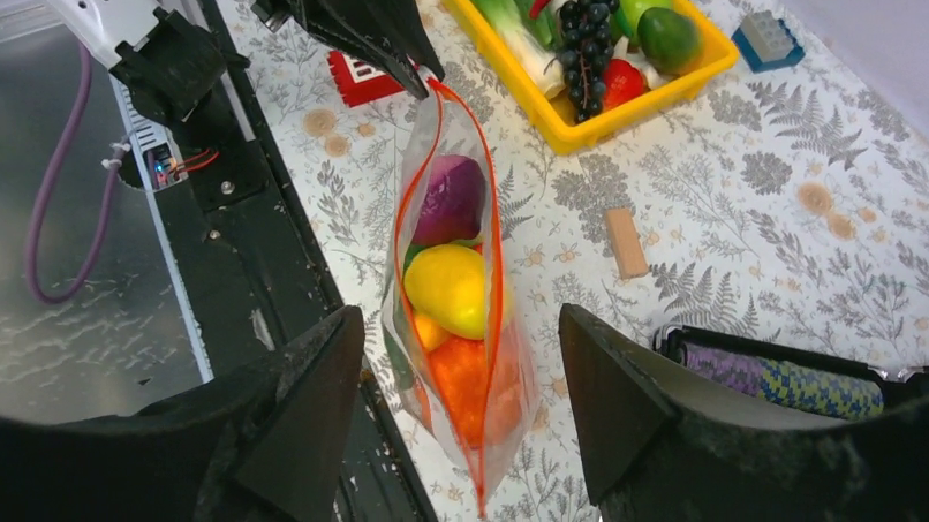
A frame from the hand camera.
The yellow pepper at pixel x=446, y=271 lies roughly 173 millimetres from the fingertips.
